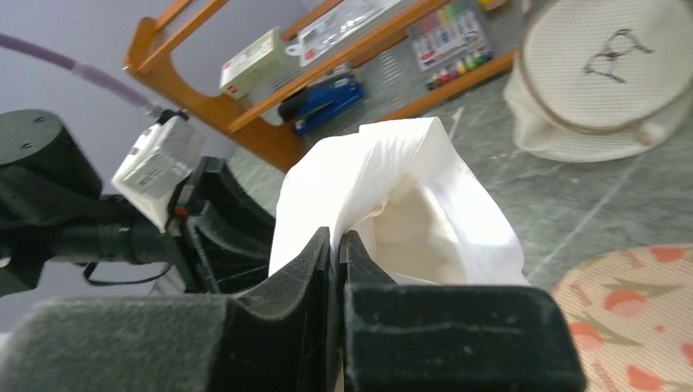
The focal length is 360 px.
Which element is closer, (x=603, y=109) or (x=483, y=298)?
(x=483, y=298)

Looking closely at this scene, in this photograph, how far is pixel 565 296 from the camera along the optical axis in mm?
308

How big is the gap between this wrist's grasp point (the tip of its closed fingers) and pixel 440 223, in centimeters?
4.3

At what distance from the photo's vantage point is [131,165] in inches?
8.29

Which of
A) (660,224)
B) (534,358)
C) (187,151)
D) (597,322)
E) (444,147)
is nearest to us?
(534,358)

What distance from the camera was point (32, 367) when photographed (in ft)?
0.098

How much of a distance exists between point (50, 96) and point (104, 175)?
0.148 metres

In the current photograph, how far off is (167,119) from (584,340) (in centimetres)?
35.0

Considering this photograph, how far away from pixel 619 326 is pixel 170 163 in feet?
1.164

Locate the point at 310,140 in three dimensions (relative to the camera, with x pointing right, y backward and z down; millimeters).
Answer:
(-79, -654, -100)

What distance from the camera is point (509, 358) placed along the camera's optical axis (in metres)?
0.030

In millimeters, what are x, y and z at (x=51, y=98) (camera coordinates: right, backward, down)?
(-492, -573, -157)

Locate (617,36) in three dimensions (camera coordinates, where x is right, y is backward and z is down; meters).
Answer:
(0.267, -0.353, -0.159)

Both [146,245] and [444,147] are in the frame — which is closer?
[444,147]

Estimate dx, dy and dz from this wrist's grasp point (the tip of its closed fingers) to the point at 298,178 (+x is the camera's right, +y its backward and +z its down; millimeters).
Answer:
(-22, -33, -27)

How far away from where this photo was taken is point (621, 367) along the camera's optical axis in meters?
0.267

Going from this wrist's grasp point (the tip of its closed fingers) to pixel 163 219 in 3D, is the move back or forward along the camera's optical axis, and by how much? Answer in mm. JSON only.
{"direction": "forward", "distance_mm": 92}

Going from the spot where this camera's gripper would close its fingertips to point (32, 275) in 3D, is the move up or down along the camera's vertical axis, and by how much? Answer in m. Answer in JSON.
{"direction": "down", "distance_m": 0.043}

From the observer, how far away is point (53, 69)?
56.8 cm

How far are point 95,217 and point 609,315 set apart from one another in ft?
1.367

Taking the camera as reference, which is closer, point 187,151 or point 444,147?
point 444,147

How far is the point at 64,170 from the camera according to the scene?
236mm

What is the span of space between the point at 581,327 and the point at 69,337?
347 mm

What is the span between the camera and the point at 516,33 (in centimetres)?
47.8

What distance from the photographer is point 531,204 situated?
0.388 m

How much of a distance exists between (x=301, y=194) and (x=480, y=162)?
0.330 meters

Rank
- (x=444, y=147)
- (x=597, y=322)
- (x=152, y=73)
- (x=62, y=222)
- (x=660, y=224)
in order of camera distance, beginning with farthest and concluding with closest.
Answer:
(x=152, y=73), (x=660, y=224), (x=597, y=322), (x=62, y=222), (x=444, y=147)
